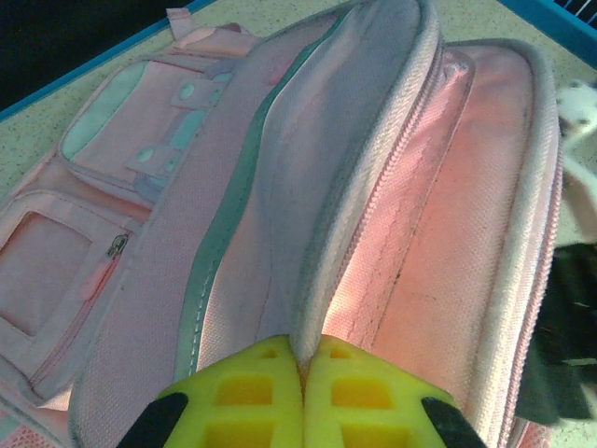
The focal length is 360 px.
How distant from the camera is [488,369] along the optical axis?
3.27 inches

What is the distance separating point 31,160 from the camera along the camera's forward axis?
1.163ft

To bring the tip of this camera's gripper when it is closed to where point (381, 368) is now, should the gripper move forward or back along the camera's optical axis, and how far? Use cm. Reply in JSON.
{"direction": "back", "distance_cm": 2.0}

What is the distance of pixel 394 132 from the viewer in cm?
9.1

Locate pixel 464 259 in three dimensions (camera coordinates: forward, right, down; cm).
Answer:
(9.6, 4.4, 1.0)

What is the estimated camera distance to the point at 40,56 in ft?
1.246

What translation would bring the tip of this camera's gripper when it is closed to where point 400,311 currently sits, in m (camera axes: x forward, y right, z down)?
(0.007, 0.027, -0.010)

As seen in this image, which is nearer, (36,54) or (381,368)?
(381,368)

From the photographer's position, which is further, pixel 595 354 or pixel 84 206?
pixel 84 206

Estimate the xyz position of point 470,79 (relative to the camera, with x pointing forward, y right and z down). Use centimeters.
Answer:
(11.6, 5.6, -4.6)

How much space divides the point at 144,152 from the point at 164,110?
48 millimetres

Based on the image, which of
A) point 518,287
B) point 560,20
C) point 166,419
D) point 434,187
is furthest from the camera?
point 560,20

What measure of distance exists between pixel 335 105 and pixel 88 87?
15.01 inches

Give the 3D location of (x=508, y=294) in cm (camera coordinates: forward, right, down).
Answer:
(8.6, 5.1, 1.7)

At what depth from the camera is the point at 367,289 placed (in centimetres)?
9.9

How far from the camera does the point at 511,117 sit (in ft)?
0.345

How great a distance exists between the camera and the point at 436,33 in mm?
102

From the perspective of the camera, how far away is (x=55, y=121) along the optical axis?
37.1 cm

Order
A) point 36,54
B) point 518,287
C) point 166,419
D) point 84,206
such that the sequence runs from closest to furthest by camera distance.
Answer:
point 166,419, point 518,287, point 84,206, point 36,54

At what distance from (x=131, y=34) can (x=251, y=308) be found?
1.464 ft

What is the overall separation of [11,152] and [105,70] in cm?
12.9

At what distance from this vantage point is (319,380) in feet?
0.222

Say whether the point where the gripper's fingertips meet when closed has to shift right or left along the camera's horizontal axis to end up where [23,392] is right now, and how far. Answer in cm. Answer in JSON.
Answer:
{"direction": "left", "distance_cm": 18.9}

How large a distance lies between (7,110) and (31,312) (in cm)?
22.6

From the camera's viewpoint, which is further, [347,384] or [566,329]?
[566,329]

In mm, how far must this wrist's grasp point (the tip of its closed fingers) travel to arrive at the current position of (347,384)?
25

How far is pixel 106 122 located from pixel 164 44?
12.8cm
